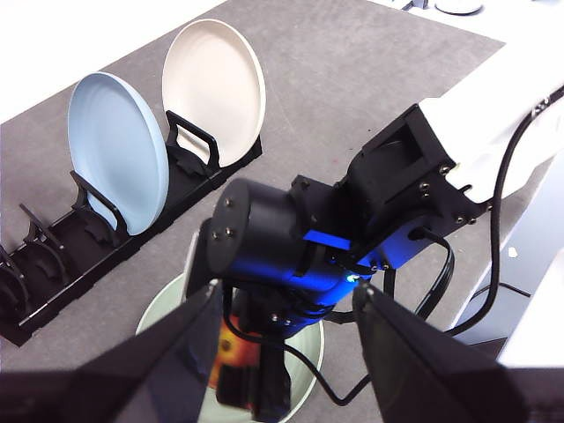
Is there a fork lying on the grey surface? No, there is no fork on the grey surface.
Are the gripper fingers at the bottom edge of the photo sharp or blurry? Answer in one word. Blurry
As seen in the photo, which lies farther from the camera: the spot at [80, 352] or the beige plate at [216, 80]? beige plate at [216, 80]
Estimate the distance from the camera to the black plate rack at [54, 291]. In m, please. 0.480
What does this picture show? A black and white robot arm reaches over a pale green dish holding a red and orange item, next to a black rack with a blue plate and a beige plate standing in it on a grey surface.
i need the depth for the blue plate at [119, 145]
In m, please. 0.514
